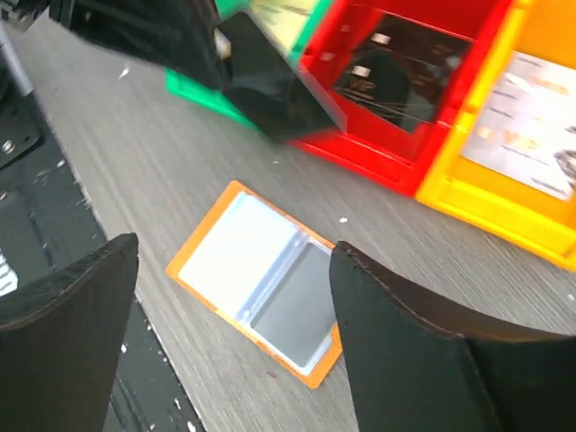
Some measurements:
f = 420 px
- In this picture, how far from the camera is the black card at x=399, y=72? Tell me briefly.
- The camera is 14.7 inches from the black card at x=399, y=72.
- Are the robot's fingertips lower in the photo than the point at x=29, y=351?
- No.
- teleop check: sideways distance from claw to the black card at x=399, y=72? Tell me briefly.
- Maybe 5.7 inches right.
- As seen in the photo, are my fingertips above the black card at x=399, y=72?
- No.
